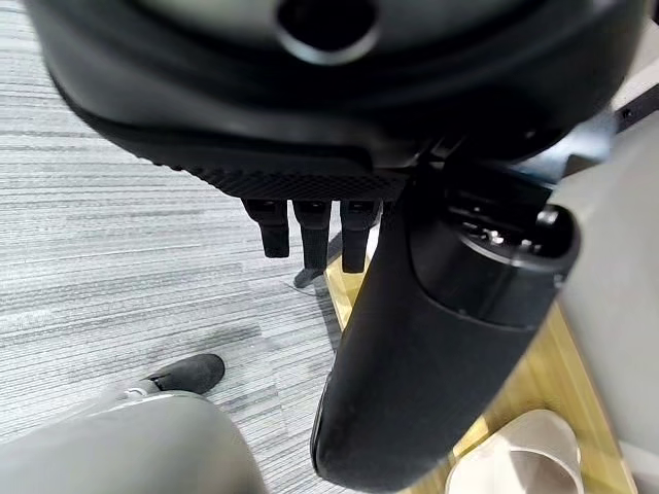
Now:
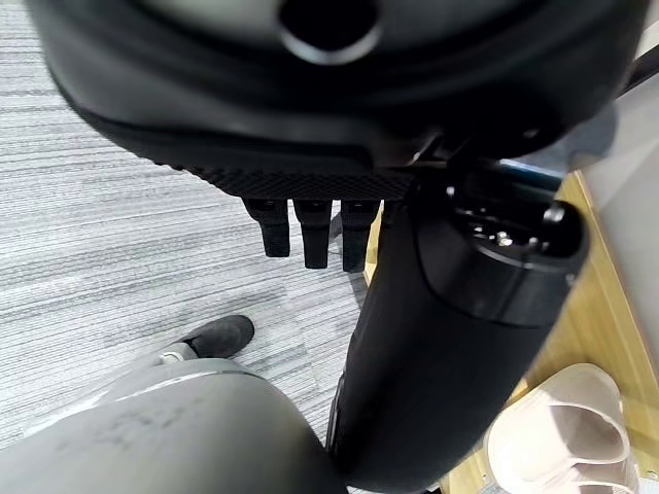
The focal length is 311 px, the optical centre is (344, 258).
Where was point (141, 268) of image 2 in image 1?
[115, 303]
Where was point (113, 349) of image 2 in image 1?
[77, 385]
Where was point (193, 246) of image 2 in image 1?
[170, 284]
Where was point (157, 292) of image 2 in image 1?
[128, 328]
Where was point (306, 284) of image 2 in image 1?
[281, 324]
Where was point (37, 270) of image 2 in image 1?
[8, 302]
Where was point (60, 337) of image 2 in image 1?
[22, 370]
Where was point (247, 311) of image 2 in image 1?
[219, 350]
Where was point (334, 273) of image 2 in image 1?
[309, 314]
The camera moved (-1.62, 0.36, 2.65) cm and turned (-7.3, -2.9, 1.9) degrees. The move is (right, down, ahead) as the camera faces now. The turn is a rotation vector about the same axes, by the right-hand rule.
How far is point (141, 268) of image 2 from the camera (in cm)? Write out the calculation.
In image 1: (115, 303)
Lens distortion: small
Without the rotation = (115, 303) rotated by (7.3, 2.9, -1.9) degrees = (142, 269)
Shift in x = 142 - 141 = 1 px, too small to triangulate
Depth by eye ≈ 51.8 cm
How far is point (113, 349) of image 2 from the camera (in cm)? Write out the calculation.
In image 1: (77, 385)
Lens distortion: small
Without the rotation = (77, 385) rotated by (7.3, 2.9, -1.9) degrees = (117, 345)
Shift in x = 117 - 113 = 4 px, too small to triangulate
Depth by eye ≈ 49.3 cm
